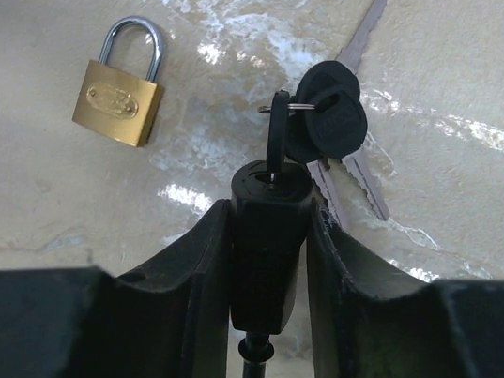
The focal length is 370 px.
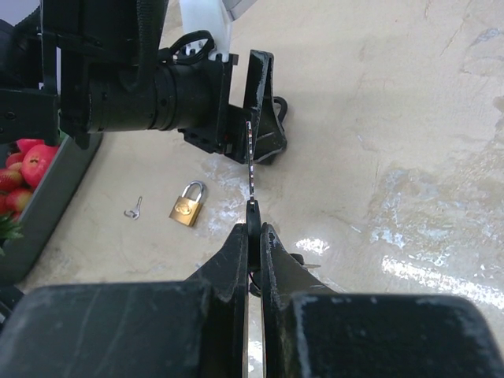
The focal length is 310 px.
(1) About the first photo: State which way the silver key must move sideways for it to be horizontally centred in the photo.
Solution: left
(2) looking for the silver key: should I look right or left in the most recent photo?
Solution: left
